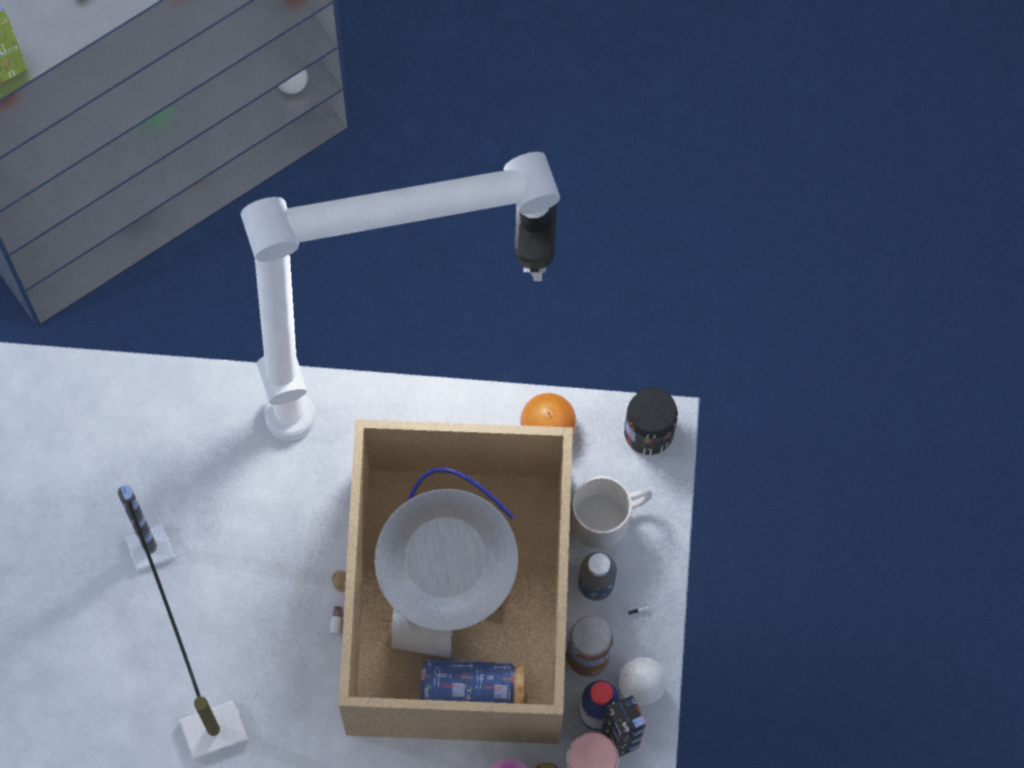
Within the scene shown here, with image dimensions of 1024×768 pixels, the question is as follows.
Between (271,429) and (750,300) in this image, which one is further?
(750,300)

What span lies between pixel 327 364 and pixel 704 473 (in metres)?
0.687

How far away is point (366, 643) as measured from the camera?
407.6 cm

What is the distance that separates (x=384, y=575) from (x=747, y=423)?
4.038 ft

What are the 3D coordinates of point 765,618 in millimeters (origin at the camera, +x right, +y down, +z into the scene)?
(434, 401, 4905)

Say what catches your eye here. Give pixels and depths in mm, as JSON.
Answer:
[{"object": "plate", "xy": [446, 559], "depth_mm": 3966}, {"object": "bottle", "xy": [597, 576], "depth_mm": 4009}]

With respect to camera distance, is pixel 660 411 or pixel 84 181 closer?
pixel 660 411

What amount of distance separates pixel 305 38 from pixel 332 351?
0.568 meters

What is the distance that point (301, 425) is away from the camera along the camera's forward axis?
13.577 feet

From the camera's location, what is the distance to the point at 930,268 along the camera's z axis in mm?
5099

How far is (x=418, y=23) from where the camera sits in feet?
17.162

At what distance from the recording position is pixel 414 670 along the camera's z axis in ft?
13.336

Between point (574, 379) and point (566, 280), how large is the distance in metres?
0.185

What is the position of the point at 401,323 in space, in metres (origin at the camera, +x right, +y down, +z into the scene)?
(-0.195, -0.107, 5.058)

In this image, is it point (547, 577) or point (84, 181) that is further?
point (84, 181)

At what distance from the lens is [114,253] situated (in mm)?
5083

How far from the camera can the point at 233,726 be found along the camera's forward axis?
4.026m

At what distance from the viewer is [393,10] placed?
5238mm
